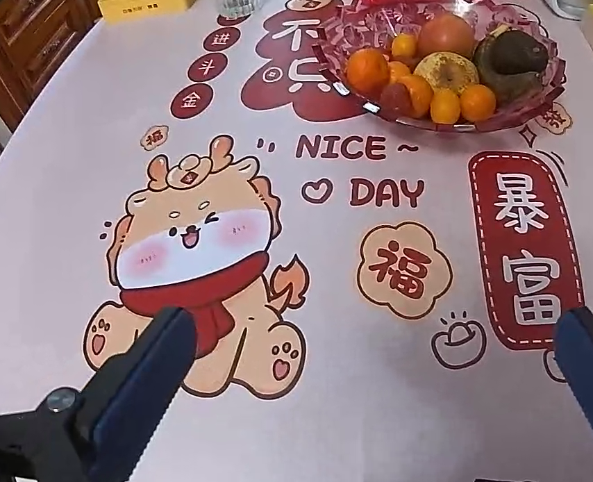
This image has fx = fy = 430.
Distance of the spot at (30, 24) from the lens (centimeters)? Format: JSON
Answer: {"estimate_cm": 120.5}
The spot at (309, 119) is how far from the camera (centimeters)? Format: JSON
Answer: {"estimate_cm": 46.1}
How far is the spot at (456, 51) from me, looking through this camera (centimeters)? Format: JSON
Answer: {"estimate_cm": 42.3}
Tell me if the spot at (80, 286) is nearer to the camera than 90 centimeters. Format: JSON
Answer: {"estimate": true}
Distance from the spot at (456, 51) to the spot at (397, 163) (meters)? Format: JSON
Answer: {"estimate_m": 0.157}
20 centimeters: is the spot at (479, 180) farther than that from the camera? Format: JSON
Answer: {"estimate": true}
